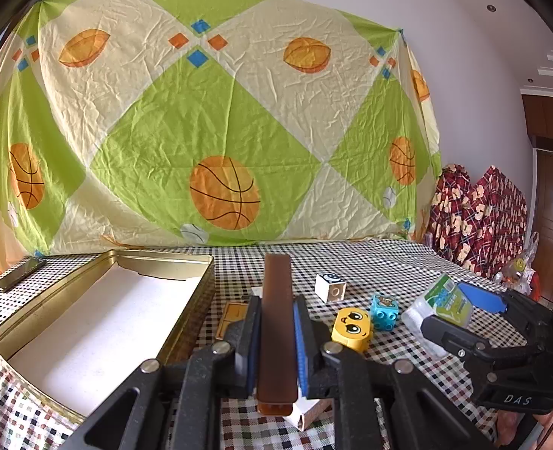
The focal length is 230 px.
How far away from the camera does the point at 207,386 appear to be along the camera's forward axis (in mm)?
52

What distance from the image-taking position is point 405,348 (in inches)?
8.17

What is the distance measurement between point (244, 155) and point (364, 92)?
0.402 metres

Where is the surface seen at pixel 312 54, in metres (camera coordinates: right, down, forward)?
(0.093, -0.449, 0.480)

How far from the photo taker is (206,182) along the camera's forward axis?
1.511 feet

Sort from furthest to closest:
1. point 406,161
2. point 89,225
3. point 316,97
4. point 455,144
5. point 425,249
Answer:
point 455,144 > point 406,161 > point 425,249 > point 316,97 > point 89,225

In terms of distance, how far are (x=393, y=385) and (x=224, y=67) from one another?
0.560 metres

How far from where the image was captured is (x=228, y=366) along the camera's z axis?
2.61 inches

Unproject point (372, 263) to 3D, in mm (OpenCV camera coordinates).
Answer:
(218, 83, 486)

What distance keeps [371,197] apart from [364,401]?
64.2 centimetres

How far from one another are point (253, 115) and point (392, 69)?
0.531 meters

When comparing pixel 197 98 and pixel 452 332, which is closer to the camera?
pixel 452 332

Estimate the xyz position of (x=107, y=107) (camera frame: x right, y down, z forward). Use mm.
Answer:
(-347, -254, 339)

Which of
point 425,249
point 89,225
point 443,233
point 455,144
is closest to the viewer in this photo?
point 89,225

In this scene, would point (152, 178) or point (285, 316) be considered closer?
point (285, 316)

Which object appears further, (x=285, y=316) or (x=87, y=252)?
(x=87, y=252)

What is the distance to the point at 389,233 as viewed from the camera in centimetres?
67.0

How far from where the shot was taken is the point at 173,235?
48.0 cm

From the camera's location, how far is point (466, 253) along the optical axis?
0.684 m

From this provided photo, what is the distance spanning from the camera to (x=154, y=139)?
400 mm

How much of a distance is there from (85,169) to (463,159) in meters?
1.390

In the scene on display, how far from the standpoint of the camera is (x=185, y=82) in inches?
15.51

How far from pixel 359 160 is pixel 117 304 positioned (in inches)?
24.49
